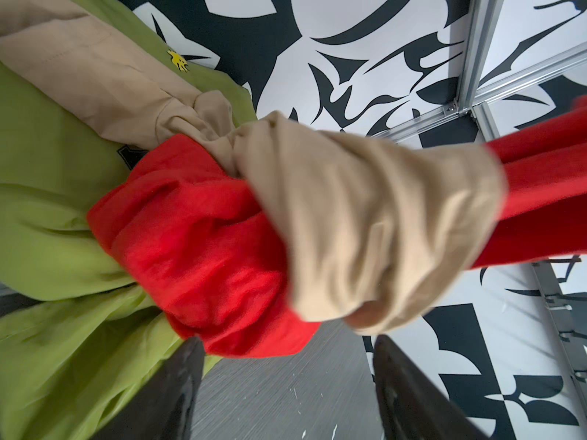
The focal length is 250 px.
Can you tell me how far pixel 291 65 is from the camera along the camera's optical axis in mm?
407

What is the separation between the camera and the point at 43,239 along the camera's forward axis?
0.505 ft

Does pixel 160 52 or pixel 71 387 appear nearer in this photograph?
pixel 71 387

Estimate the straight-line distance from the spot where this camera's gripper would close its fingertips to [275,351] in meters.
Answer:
0.076

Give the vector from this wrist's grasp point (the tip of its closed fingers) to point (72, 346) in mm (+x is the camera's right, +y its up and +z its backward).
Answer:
(-151, -36, -74)

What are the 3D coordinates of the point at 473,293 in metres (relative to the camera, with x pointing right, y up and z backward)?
(0.475, -0.180, -0.679)

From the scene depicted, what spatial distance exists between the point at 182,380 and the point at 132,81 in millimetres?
230

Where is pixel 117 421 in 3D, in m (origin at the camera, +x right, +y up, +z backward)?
(-0.041, -0.044, -0.057)

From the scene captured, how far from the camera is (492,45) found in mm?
485

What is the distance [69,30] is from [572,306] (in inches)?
36.18

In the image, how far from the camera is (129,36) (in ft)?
0.793

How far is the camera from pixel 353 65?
1.464 ft

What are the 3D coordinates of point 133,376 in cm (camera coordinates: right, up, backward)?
(-12.1, -11.0, -18.3)

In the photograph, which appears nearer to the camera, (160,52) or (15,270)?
(15,270)

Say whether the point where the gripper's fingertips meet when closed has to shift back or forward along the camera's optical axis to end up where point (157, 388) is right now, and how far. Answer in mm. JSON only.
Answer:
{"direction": "back", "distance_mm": 29}

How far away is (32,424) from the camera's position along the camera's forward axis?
15.6 centimetres

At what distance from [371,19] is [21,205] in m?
0.450

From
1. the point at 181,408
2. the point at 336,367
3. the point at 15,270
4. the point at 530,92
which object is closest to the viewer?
the point at 181,408

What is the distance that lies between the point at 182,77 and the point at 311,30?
0.200 meters

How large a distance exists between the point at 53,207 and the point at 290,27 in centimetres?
34.5

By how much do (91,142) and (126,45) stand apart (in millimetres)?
92

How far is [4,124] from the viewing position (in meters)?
0.151

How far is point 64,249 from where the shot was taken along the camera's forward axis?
0.529ft

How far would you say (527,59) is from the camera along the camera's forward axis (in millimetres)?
561

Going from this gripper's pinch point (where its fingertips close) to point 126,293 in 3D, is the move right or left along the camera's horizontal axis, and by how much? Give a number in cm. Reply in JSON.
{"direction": "left", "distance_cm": 13.0}

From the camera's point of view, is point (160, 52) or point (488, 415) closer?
point (160, 52)

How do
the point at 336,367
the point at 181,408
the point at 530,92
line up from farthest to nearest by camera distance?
the point at 530,92 > the point at 336,367 > the point at 181,408
